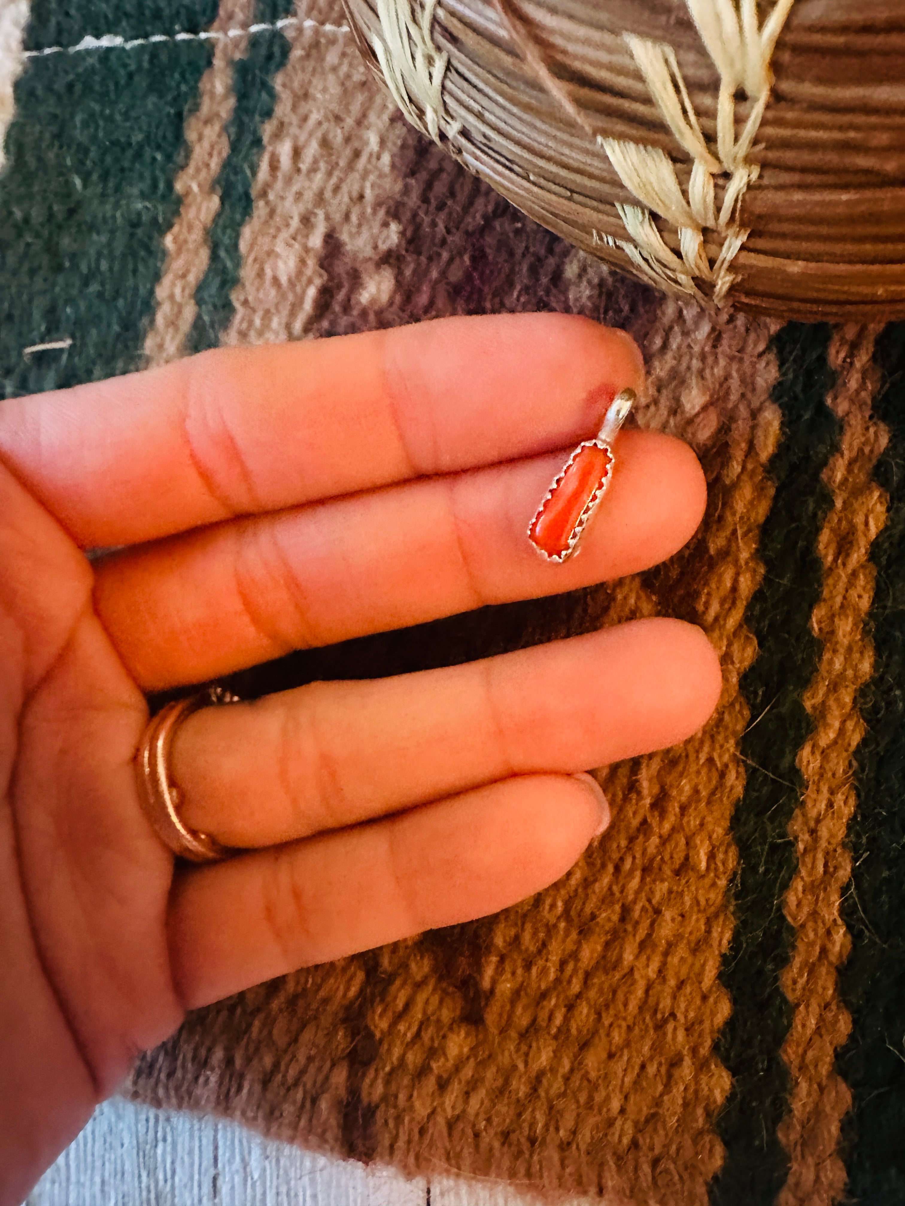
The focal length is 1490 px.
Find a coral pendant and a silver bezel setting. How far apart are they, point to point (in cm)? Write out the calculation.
Coral pendant: at (578, 488), depth ~ 18.0 cm
Silver bezel setting: at (587, 505), depth ~ 18.1 cm
Gap across the image ~ 0.2 cm
Depth gap = 18.1 - 18.0 = 0.1 cm
Straight-line distance = sqrt(gap across the image**2 + depth gap**2) = sqrt(0.2**2 + 0.1**2) = 0.2 cm
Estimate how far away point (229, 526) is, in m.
0.20
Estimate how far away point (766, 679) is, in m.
0.20
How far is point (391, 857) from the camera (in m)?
0.20
